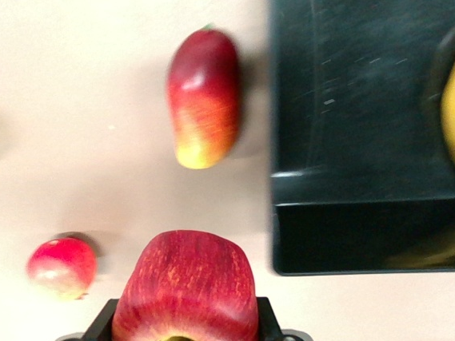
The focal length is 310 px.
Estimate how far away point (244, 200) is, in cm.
35.9
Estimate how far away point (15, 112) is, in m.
0.321
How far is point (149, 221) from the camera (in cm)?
38.5
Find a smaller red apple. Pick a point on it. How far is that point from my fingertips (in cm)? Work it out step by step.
Where the fingertips would meet: at (189, 311), depth ~ 16.4 cm
Smaller red apple: at (61, 267), depth ~ 35.7 cm
Forward = object depth - fingertip depth = 35.7 - 16.4 = 19.3 cm
Right of the fingertips ~ -16.0 cm
Down from the fingertips ~ 2.3 cm
Straight-line distance = sqrt(forward**2 + right**2 + down**2) = sqrt(19.3**2 + (-16.0)**2 + 2.3**2) = 25.2 cm
